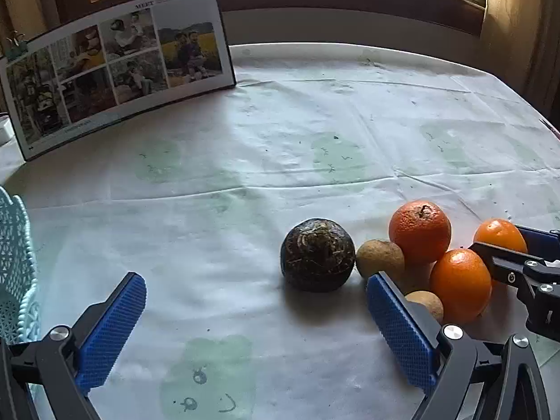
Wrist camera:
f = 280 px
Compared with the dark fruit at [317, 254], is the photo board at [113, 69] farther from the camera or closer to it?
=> farther
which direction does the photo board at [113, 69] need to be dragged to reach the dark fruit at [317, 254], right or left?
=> right
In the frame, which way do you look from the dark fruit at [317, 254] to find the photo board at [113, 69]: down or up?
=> up
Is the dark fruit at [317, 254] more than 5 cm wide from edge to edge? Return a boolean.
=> false
